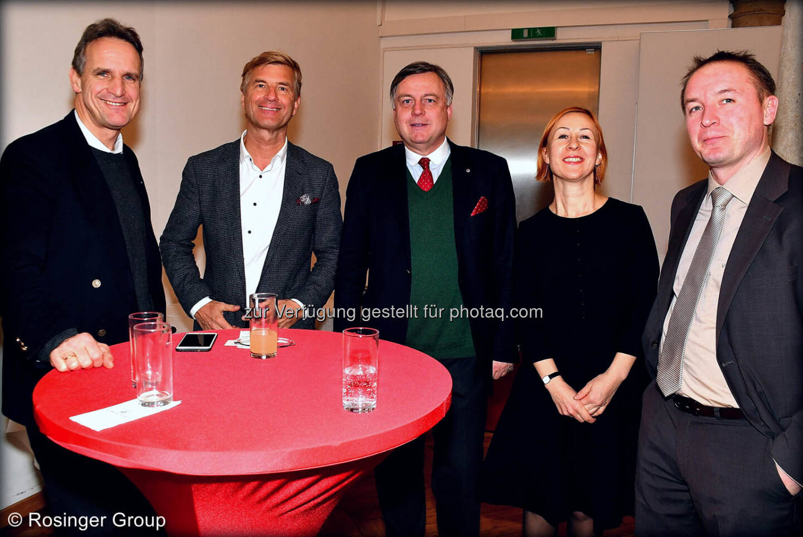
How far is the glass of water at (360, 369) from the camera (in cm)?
144.5
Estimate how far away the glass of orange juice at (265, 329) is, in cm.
177.5
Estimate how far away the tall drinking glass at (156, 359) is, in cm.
139.4
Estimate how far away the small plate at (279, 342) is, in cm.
195.5
